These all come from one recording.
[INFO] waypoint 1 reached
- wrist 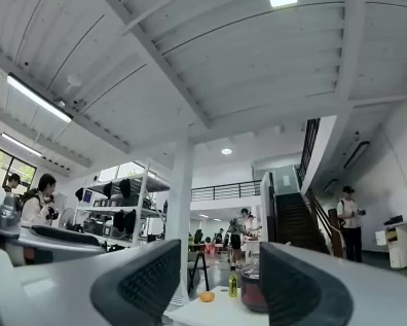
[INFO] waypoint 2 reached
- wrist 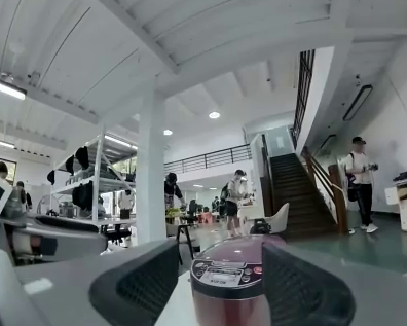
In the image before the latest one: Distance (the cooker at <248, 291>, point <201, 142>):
2.19 metres
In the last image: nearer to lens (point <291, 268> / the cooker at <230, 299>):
point <291, 268>
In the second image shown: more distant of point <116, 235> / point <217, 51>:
point <116, 235>
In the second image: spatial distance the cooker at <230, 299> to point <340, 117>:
4.30 metres
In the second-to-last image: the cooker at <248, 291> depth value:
0.58 metres
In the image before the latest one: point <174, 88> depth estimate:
1.73 metres
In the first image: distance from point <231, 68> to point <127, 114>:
1.77 metres
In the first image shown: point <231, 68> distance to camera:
1.60 metres
